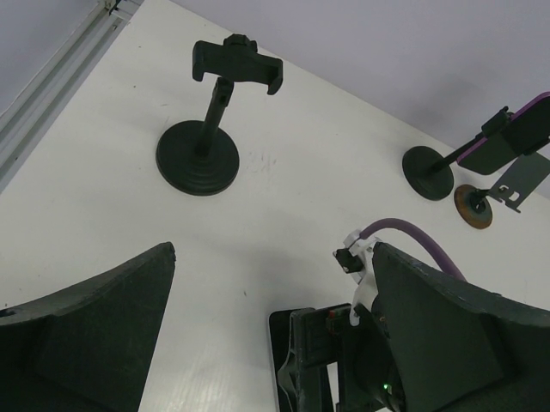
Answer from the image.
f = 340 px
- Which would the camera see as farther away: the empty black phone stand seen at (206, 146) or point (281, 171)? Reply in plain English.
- Between point (281, 171) and the empty black phone stand seen at (206, 146), the one that lies farther from the camera is point (281, 171).
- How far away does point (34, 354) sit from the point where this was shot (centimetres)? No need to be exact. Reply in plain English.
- Point (34, 354) sits 6 cm from the camera.
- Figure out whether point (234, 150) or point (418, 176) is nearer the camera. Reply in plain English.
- Of point (234, 150) and point (418, 176), the one nearer the lens is point (234, 150).
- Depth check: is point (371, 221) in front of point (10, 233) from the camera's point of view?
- No.
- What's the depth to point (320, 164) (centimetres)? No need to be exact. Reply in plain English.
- Measured from the camera, point (320, 164) is 55 cm away.
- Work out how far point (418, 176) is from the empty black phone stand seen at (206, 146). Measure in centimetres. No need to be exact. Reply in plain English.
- From point (418, 176) to the empty black phone stand seen at (206, 146) it is 39 cm.
